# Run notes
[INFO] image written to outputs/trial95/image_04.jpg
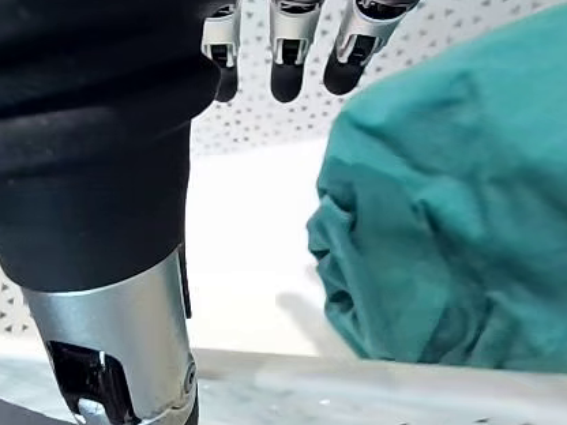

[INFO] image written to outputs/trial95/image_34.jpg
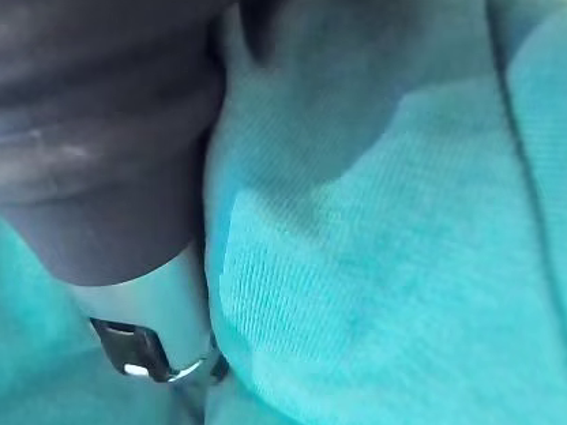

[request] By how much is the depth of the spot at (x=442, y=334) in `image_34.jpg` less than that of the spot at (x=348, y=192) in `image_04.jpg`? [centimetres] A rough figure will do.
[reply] 15 centimeters
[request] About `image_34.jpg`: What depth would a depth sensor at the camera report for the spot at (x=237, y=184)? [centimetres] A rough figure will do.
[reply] 7 centimeters
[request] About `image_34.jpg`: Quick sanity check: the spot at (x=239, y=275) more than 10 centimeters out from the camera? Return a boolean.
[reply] false
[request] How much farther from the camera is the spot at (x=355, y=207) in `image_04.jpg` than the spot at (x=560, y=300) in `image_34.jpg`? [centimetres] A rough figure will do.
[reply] 15 centimeters
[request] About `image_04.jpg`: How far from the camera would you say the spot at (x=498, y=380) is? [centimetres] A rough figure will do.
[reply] 8 centimeters
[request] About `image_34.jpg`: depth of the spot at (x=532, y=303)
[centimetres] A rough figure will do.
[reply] 7 centimeters
